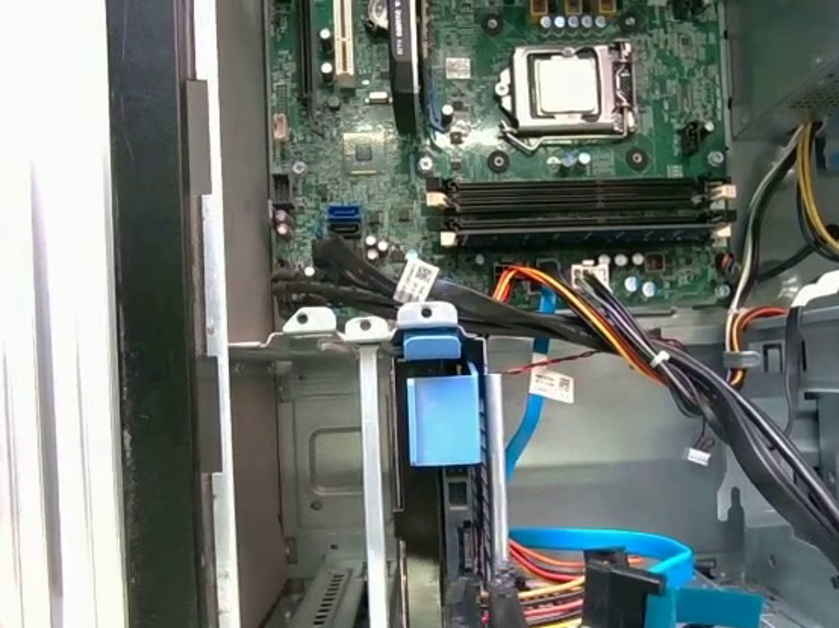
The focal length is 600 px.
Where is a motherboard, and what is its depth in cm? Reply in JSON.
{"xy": [471, 136], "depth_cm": 31.8}
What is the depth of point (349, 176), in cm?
31.4
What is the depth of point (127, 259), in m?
0.156
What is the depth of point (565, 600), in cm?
17.7
